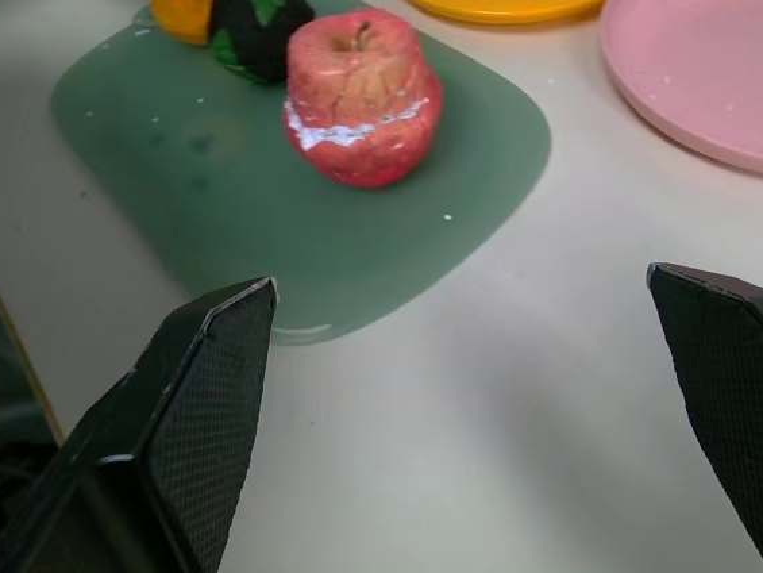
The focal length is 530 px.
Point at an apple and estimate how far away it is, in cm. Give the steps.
Pixel: (362, 107)
Edges: (356, 185), (370, 9)
Span in the image = sqrt((370 - 356)^2 + (185 - 9)^2) = 177 px
Real span: about 8.1 cm
Distance = focal length * real span / span in the image = 530 * 8.1 / 177 = 24.3 cm
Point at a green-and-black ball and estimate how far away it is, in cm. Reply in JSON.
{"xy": [258, 10], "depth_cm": 28.3}
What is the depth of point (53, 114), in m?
0.34
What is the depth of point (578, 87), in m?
0.30
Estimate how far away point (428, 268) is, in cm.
24.2
